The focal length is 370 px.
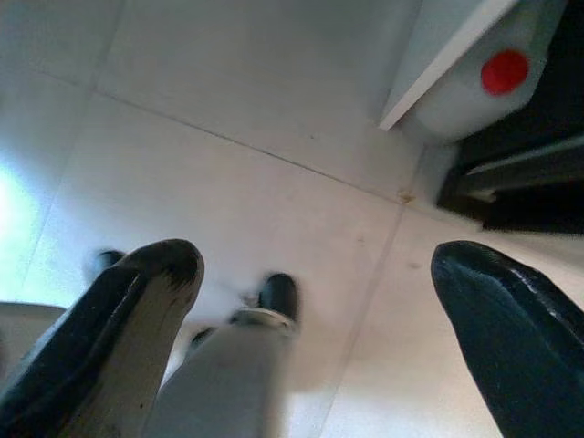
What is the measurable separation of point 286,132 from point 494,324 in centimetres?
59.2

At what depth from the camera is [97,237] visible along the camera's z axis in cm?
66.9

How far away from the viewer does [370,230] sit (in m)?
0.634

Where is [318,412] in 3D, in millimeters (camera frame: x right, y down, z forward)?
(45, 349, 648)

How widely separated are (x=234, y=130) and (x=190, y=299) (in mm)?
579

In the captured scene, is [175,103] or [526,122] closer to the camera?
[526,122]

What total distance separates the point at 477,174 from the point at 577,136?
6.78 inches

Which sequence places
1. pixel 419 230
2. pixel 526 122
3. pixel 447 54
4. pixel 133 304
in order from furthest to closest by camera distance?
pixel 419 230
pixel 526 122
pixel 447 54
pixel 133 304

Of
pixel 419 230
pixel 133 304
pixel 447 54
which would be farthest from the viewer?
pixel 419 230

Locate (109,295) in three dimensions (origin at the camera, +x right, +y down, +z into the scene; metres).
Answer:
(-0.034, 0.015, 0.067)

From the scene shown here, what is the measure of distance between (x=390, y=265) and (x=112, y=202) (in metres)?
0.507

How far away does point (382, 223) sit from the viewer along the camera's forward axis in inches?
24.87

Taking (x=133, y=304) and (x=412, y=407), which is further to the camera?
(x=412, y=407)

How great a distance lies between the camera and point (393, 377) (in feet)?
2.086

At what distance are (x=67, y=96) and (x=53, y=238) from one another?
0.264m

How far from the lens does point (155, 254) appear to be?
8.4 cm

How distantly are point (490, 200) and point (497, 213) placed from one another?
0.026m

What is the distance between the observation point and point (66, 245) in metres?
0.676

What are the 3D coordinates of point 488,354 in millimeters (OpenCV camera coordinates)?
(42, 30, 78)

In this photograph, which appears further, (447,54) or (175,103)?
(175,103)

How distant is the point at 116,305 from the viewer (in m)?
0.066

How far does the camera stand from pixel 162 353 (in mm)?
83

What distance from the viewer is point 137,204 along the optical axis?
2.169 feet
